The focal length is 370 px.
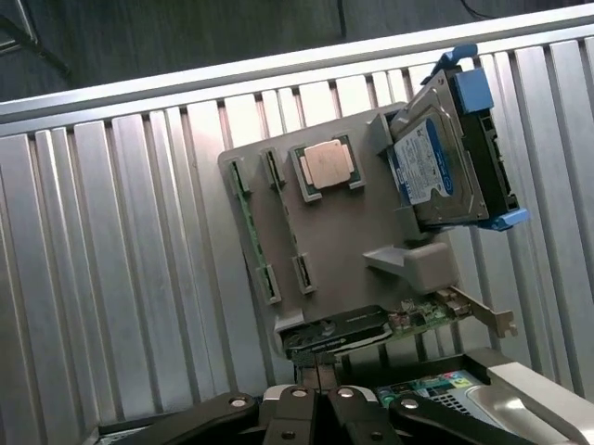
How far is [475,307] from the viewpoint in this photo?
11.28 inches

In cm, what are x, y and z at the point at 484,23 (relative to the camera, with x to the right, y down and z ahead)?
(20.5, -22.1, 39.3)

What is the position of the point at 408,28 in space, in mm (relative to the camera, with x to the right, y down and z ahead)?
(395, -697, 1270)

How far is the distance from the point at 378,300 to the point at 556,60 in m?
0.329

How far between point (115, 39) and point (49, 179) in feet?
3.690

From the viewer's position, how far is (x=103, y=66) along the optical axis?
1244mm

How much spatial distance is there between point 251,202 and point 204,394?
0.669 feet

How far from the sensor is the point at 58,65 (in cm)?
118.0

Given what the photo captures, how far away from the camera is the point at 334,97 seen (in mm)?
389

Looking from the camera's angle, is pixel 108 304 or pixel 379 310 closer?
pixel 379 310

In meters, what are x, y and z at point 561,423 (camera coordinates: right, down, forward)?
(0.174, 0.129, 0.237)

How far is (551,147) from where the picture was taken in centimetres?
39.5

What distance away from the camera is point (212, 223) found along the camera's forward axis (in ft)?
1.243

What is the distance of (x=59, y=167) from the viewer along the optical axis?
1.243ft

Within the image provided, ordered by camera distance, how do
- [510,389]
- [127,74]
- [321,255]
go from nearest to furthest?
[510,389]
[321,255]
[127,74]

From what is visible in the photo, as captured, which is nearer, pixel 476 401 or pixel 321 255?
pixel 476 401

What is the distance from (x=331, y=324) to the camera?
1.073ft

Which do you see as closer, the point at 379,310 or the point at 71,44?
the point at 379,310

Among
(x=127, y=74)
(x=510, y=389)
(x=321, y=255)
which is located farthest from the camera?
(x=127, y=74)

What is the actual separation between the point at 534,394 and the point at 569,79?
338 mm

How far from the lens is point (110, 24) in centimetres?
125.8

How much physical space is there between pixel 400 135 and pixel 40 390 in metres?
0.436

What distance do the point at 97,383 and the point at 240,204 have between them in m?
0.236
